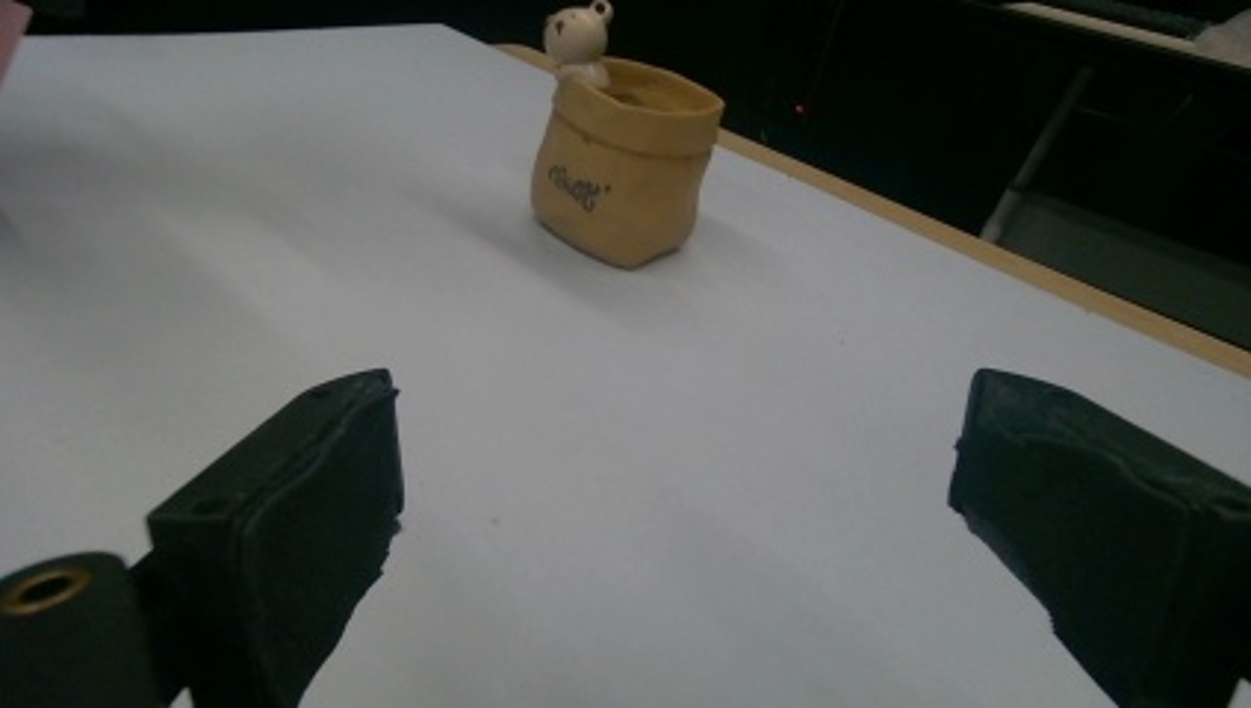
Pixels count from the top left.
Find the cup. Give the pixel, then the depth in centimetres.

624,160, 28.0cm

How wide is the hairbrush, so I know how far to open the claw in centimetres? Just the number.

Hairbrush not visible

